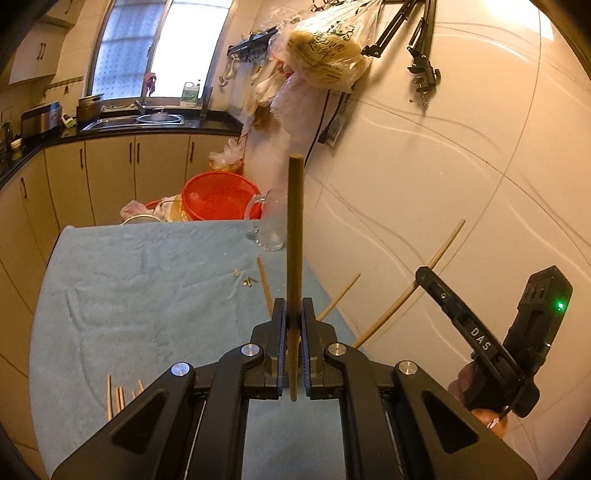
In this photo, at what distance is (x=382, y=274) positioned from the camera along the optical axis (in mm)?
541

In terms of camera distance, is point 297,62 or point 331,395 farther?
point 297,62

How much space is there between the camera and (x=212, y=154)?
3.996ft

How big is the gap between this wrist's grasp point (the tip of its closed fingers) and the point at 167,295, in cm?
37.9

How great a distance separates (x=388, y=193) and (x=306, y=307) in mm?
483

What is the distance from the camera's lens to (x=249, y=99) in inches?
38.99

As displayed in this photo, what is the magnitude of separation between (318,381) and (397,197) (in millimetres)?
508

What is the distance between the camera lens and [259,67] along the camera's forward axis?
39.66 inches

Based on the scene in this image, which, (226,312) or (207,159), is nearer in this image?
(226,312)

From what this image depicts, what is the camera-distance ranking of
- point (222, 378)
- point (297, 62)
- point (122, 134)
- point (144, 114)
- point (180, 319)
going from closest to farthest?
1. point (222, 378)
2. point (180, 319)
3. point (297, 62)
4. point (122, 134)
5. point (144, 114)

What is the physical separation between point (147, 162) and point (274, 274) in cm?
123.6

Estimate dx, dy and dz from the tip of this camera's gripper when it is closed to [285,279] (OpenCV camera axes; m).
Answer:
(-0.019, 0.047, 0.421)

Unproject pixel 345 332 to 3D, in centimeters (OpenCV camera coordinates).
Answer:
(11.9, 19.4, 47.6)

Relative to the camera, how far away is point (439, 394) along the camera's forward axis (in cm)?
4.9

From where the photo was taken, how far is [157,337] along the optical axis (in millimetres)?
328

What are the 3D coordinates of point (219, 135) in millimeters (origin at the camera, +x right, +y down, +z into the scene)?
(-478, -717, 1293)

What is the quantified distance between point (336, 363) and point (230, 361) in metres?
0.038

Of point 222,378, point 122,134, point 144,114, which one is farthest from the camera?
point 144,114

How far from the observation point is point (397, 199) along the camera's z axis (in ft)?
1.595

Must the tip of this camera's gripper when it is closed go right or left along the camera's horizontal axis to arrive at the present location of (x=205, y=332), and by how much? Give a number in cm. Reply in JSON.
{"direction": "left", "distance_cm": 16.1}

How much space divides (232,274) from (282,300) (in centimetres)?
41.6

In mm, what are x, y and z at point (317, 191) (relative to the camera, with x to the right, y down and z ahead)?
(82, -183, 737)

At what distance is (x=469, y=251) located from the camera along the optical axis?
1.129 ft

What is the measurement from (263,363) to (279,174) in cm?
95.3

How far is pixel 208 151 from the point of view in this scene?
1.330m

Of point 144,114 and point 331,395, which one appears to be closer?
point 331,395

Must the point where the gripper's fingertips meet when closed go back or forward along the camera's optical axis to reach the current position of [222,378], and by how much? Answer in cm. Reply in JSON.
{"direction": "back", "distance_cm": 6.8}
